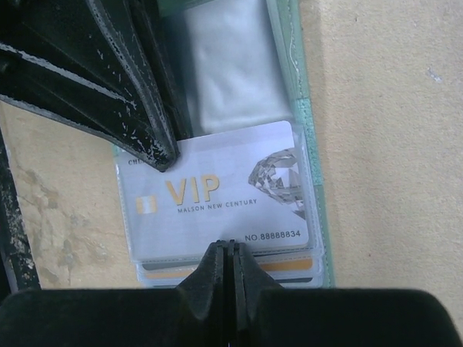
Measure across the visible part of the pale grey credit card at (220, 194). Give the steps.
Real span ~ 8.7 cm
Opposite edges: (123, 209), (301, 182)
Span in the image = sqrt((301 - 123)**2 + (209 - 182)**2) = 180 px
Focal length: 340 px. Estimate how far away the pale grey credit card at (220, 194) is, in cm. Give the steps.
Distance from the camera = focal length * real span / span in the image = 340 * 8.7 / 180 = 16.4 cm
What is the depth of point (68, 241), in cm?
20.6
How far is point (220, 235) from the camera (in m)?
0.153
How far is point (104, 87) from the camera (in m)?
0.128
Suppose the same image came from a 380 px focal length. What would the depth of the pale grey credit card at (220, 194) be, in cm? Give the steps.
Distance from the camera = focal length * real span / span in the image = 380 * 8.7 / 180 = 18.4 cm
